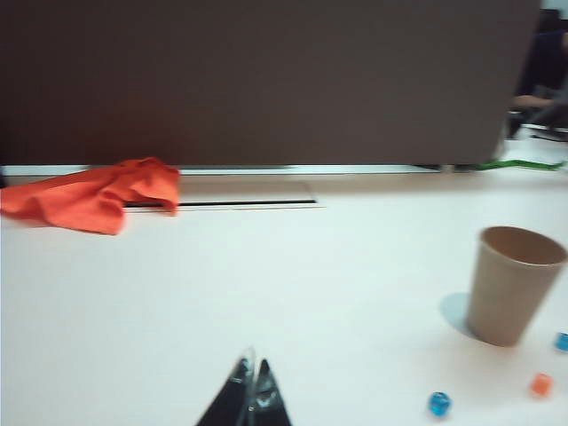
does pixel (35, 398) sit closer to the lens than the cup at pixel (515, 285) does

yes

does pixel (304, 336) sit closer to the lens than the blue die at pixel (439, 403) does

no

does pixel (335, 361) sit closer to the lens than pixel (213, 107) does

yes

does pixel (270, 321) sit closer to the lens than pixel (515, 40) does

yes

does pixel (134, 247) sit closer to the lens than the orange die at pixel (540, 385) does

no

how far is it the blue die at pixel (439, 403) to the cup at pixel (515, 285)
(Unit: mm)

about 118 mm

